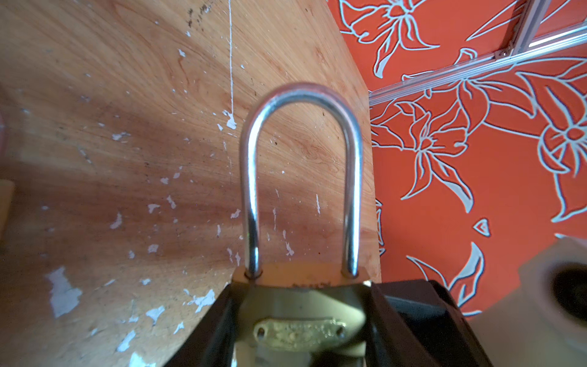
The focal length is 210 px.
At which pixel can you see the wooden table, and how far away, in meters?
(127,127), 0.120 meters

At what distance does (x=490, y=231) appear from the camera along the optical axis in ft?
1.750

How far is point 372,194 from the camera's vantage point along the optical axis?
23.73 inches

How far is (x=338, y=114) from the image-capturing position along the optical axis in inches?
2.84

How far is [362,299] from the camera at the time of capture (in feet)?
0.264

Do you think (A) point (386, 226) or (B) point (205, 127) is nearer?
(B) point (205, 127)

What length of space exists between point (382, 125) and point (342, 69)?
0.335 m

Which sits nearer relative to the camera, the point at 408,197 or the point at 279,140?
the point at 279,140

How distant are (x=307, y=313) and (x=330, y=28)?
0.513 meters

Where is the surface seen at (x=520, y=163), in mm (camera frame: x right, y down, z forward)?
(572, -30, 529)

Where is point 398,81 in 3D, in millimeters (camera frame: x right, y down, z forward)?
(343, -305, 709)

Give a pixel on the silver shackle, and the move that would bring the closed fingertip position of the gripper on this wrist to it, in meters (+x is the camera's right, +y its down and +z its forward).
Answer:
[252,190], offset (-0.016, -0.046, -0.016)

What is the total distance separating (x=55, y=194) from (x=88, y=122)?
3.6cm

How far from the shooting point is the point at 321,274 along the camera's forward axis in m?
0.083

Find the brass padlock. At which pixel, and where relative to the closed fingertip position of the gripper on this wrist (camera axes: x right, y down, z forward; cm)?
(298, 330), offset (0.1, 0.3, -1.7)

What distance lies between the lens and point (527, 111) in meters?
0.542

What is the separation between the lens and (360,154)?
0.075m

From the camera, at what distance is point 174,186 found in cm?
13.9

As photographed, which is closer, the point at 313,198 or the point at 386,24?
the point at 313,198
